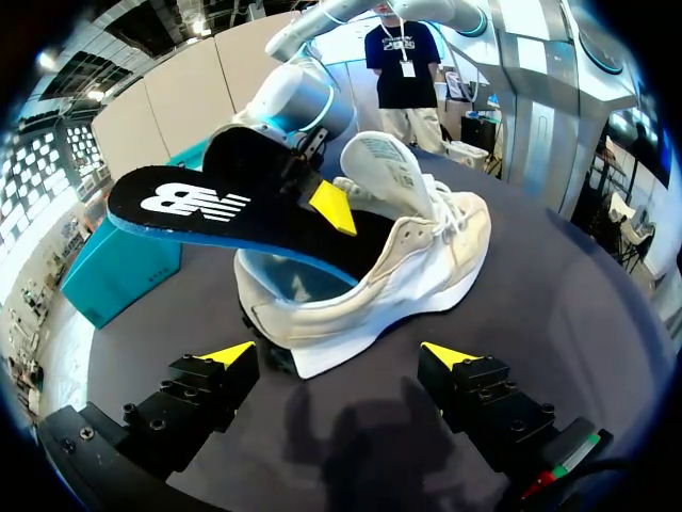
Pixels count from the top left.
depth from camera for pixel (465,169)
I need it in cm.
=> approximately 42.1 cm
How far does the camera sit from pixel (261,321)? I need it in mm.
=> approximately 149 mm
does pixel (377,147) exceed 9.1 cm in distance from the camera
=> yes
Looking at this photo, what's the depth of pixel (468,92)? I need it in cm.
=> approximately 179.9 cm
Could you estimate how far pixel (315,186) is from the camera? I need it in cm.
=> approximately 16.4 cm
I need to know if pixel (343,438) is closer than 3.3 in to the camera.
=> no
